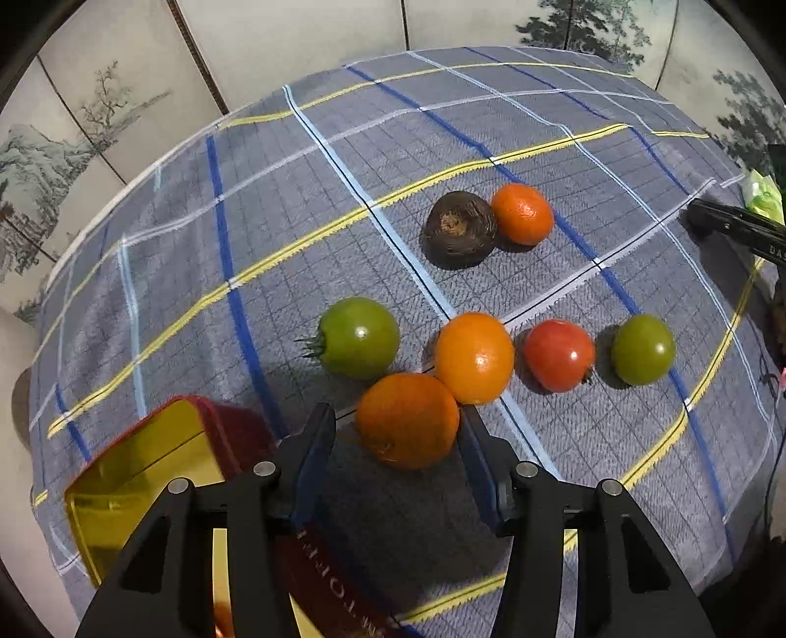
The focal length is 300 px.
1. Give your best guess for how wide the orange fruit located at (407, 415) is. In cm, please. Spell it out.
four centimetres
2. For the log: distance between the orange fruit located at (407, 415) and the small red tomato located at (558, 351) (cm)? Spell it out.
seven centimetres
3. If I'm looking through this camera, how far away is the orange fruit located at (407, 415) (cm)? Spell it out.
ten centimetres
